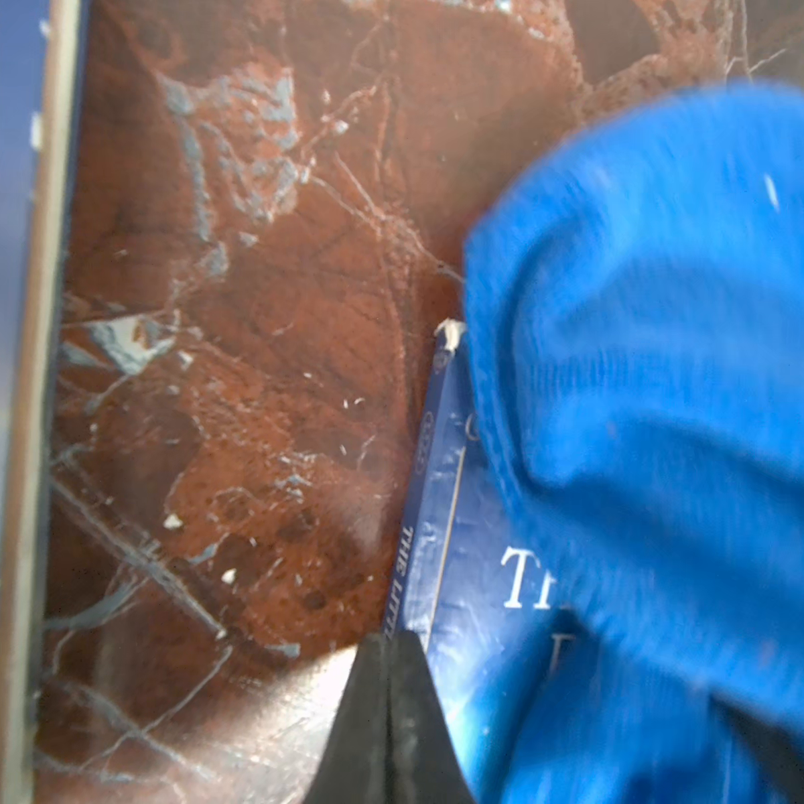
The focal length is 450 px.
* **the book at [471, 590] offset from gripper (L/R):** Right 1.9 centimeters.
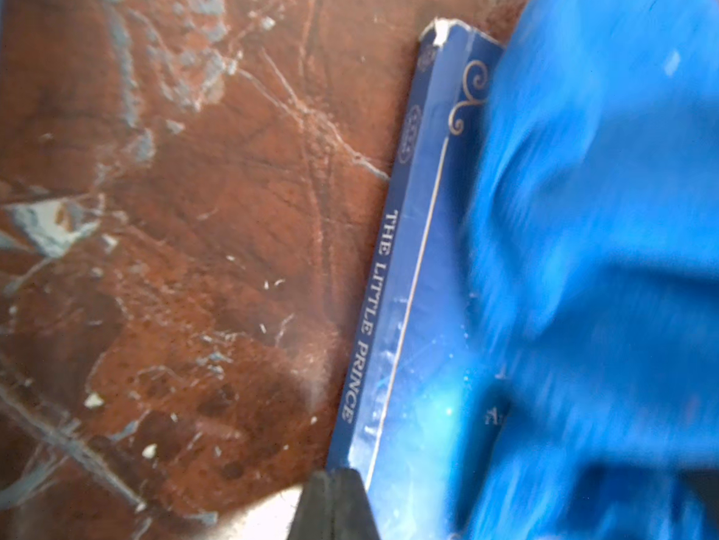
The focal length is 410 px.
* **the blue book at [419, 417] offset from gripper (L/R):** Right 2.2 centimeters.
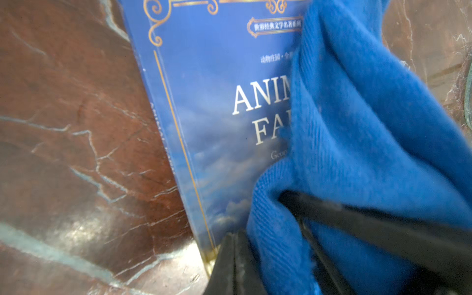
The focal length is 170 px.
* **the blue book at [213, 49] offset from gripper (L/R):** Left 1.0 centimeters.
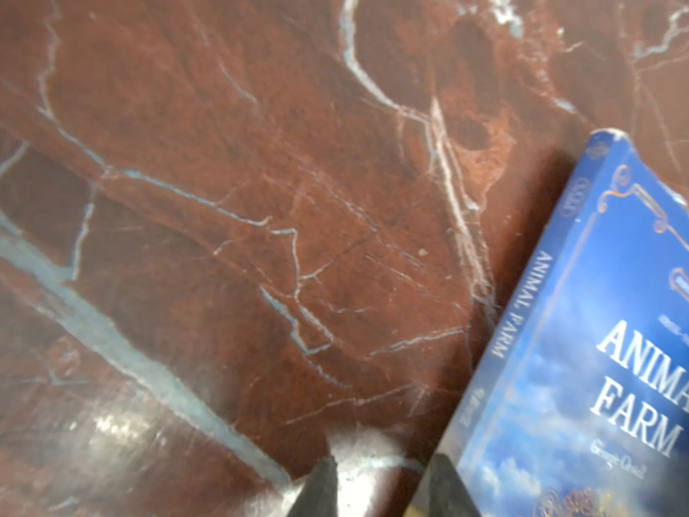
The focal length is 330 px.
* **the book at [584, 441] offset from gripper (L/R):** Right 7.2 centimeters.
